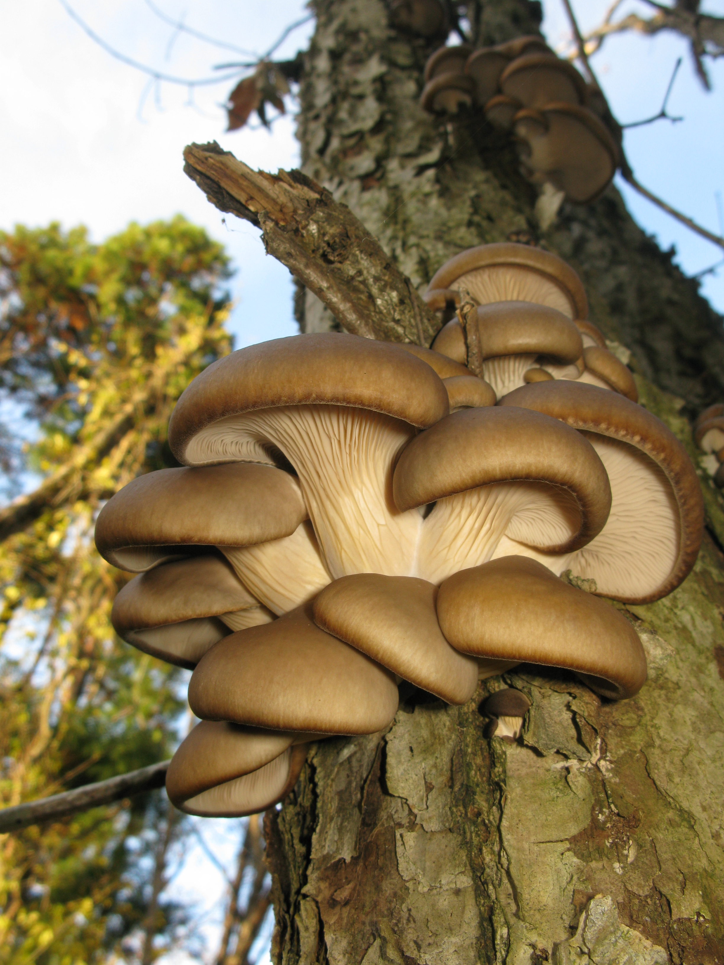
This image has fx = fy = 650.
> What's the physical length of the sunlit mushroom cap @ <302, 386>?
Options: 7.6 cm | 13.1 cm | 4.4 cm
7.6 cm
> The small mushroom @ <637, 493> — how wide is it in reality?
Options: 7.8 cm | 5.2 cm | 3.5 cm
7.8 cm
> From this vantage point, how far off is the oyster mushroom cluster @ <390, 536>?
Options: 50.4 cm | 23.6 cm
23.6 cm
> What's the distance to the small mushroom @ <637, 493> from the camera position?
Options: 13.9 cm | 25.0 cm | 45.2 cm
25.0 cm
